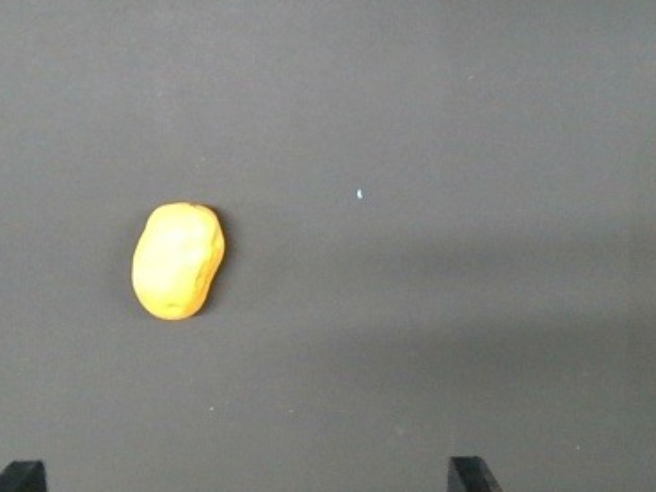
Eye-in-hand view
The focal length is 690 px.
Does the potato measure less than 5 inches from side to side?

Yes.

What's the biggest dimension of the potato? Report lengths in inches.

3.7 inches.

